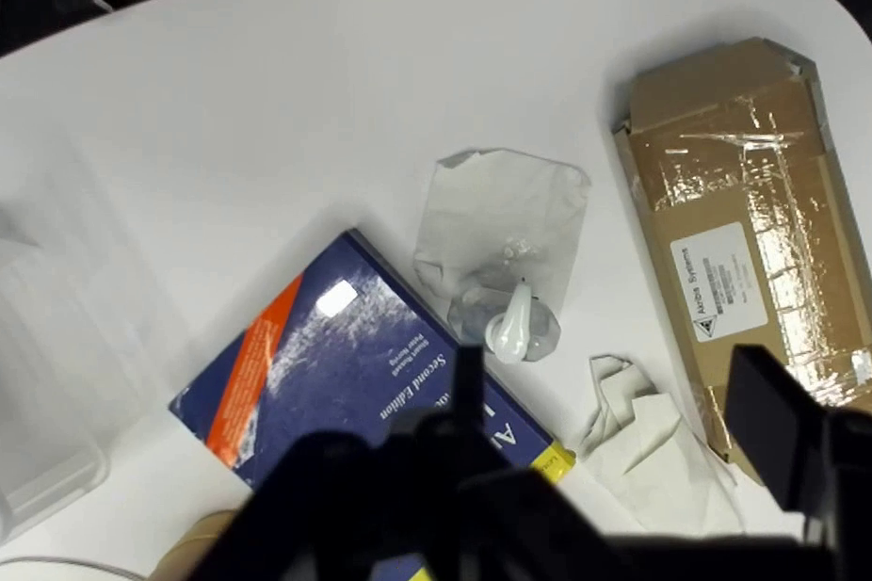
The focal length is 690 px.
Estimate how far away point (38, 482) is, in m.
0.46
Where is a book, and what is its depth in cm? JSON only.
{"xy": [342, 358], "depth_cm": 47.9}
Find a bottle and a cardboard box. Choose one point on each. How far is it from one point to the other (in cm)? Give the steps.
Bottle: at (500, 320), depth ≈ 37.8 cm
Cardboard box: at (722, 137), depth ≈ 47.8 cm
Offset in the image plane ≈ 20.1 cm
Depth offset = 47.8 - 37.8 = 10.0 cm
Distance = √(offset in the image plane² + depth offset²) = √(20.1² + 10.0²) = 22.5 cm
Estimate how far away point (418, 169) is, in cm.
51.7
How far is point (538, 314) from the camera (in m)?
0.43
